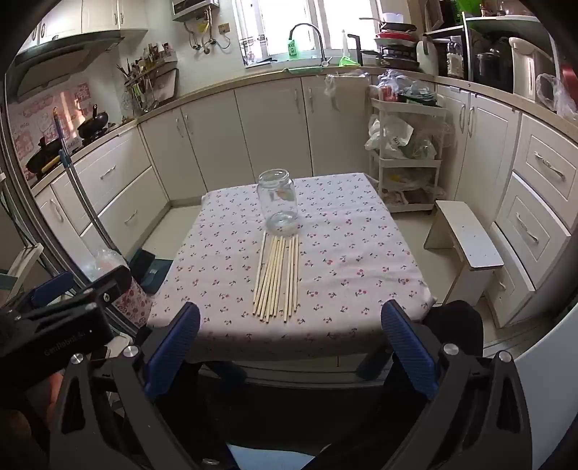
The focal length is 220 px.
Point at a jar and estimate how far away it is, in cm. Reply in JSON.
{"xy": [275, 188], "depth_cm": 45.7}
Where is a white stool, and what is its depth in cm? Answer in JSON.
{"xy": [456, 227], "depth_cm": 67.1}
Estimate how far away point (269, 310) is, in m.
0.344
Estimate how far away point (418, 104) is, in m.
0.736
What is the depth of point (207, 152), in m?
1.275
